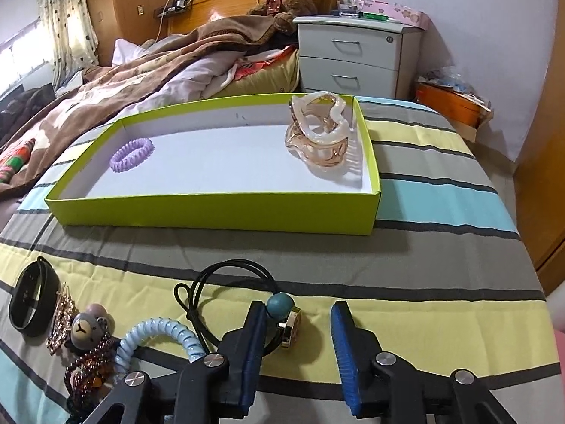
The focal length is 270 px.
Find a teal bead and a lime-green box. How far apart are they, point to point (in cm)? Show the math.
Teal bead: pixel (280, 303), depth ≈ 11.3 cm
Lime-green box: pixel (220, 167), depth ≈ 20.7 cm
Offset across the image ≈ 10.5 cm
Depth offset = 20.7 − 11.3 = 9.4 cm
Distance = √(offset across the image² + depth offset²) = √(10.5² + 9.4²) = 14.1 cm
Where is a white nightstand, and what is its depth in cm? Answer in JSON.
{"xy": [347, 56], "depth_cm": 74.5}
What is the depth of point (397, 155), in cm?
21.2
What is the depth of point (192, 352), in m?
0.110
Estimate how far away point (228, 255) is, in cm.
15.3
